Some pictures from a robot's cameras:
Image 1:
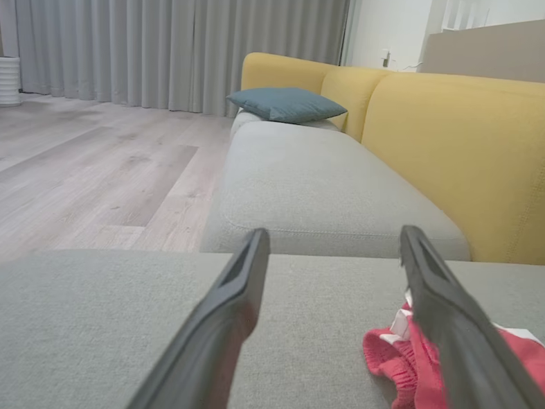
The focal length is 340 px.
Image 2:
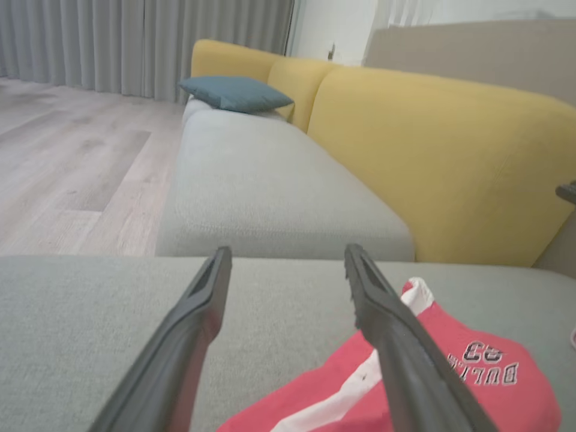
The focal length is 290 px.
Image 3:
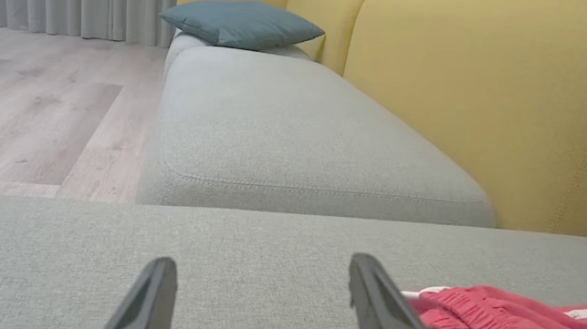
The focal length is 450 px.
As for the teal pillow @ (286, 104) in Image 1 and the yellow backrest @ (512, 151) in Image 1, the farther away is the teal pillow.
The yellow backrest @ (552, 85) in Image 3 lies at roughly 72.8 cm from the camera.
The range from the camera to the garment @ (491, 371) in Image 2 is 24.1 cm.
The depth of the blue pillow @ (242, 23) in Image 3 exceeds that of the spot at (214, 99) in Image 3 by 79.7 cm.
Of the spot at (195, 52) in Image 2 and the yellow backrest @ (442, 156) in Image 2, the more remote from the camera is the spot at (195, 52) in Image 2.
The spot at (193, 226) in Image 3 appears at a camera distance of 40.5 cm.
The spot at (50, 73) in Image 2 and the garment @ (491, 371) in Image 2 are 399.4 cm apart.
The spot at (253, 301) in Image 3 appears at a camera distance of 30.6 cm.
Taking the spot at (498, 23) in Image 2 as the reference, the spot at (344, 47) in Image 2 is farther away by 103.1 cm.
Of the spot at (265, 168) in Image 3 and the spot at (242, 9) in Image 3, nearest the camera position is the spot at (265, 168) in Image 3.
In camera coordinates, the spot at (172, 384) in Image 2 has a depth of 5.7 cm.
